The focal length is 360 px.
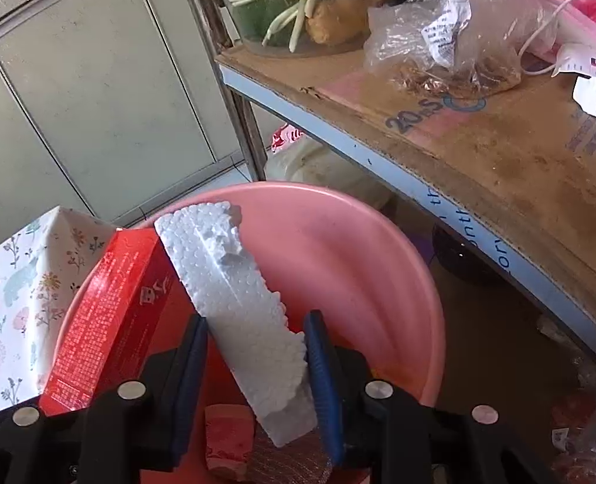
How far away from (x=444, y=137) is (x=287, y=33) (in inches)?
8.23

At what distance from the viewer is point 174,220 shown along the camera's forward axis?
5.65 inches

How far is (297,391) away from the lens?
10.7cm

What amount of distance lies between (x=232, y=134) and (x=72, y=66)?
508 mm

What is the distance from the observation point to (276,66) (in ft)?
1.091

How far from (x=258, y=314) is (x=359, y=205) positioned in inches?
4.68

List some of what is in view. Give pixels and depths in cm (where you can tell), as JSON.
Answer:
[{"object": "reddish scrap", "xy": [228, 440]}, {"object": "pink plastic basin", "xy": [347, 253], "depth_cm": 24.6}, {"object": "plastic bag", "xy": [458, 18], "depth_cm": 16.6}, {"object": "red carton", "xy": [113, 318], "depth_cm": 14.8}, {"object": "white foam strip", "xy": [236, 300], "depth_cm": 12.4}, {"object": "cardboard-lined shelf", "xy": [517, 148], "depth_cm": 18.1}]

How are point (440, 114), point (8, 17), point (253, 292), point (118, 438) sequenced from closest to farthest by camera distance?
point (118, 438), point (253, 292), point (440, 114), point (8, 17)

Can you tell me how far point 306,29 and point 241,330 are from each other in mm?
303

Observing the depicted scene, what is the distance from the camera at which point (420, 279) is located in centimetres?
17.7

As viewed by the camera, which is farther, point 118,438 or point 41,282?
point 41,282

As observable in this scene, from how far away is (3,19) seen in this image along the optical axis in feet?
1.597

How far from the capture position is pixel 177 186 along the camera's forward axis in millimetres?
1037

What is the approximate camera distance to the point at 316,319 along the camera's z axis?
11.6 cm

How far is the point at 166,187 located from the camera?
1.017 m

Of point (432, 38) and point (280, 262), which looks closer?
point (432, 38)

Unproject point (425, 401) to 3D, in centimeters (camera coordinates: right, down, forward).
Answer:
(5.5, 6.7, 13.5)

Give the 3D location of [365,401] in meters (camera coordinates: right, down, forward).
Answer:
(0.016, 0.037, 0.077)
